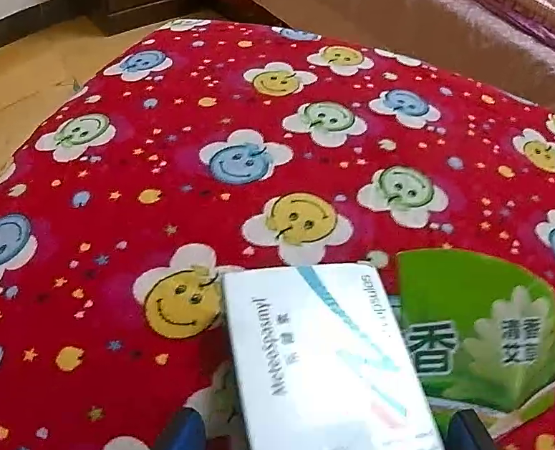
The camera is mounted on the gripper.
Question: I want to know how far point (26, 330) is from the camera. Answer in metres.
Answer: Around 0.133 metres.

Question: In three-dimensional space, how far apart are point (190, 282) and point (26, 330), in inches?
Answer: They're about 2.5 inches apart.

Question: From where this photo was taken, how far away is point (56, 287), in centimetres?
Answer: About 14.5 centimetres from the camera.

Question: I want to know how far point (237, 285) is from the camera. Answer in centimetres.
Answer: 12.0 centimetres from the camera.

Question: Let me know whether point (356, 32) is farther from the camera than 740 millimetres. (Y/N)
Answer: Y.

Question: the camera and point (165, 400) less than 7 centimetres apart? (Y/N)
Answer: N.

